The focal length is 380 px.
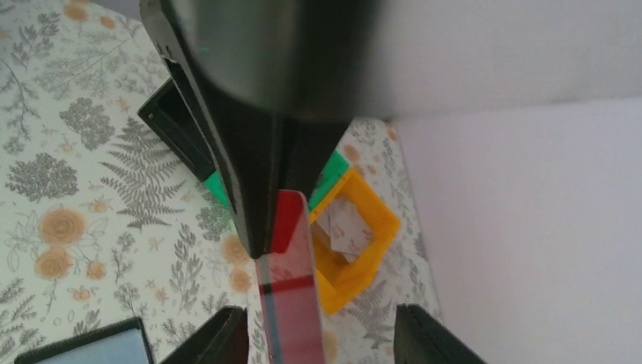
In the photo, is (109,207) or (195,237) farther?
(195,237)

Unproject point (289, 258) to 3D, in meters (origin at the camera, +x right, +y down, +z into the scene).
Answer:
(-0.009, 0.022, 0.109)

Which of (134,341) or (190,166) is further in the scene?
(190,166)

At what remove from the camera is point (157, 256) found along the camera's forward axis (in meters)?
0.431

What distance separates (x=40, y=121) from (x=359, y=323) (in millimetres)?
485

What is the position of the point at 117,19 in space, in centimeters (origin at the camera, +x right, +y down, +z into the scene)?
(-30.1, -24.0, 55.7)

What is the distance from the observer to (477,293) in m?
0.618

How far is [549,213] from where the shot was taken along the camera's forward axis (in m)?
0.549

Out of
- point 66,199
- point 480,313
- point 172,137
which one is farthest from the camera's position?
point 480,313

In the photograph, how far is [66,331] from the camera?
349 mm

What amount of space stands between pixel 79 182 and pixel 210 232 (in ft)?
0.518

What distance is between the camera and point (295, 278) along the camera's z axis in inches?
4.34

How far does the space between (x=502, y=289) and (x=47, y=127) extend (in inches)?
25.90

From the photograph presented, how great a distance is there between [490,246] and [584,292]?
0.149 meters

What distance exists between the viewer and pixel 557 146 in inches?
22.00

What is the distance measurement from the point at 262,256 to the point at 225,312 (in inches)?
1.03

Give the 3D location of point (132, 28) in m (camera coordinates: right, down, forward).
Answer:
(-0.283, -0.230, 0.565)

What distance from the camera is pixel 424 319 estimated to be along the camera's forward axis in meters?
0.080

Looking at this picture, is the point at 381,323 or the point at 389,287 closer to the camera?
the point at 381,323

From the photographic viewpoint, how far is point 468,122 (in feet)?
2.321

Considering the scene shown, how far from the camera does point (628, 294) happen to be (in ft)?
1.484

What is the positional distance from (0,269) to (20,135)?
0.492ft

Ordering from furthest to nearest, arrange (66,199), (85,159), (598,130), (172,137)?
(598,130)
(172,137)
(85,159)
(66,199)
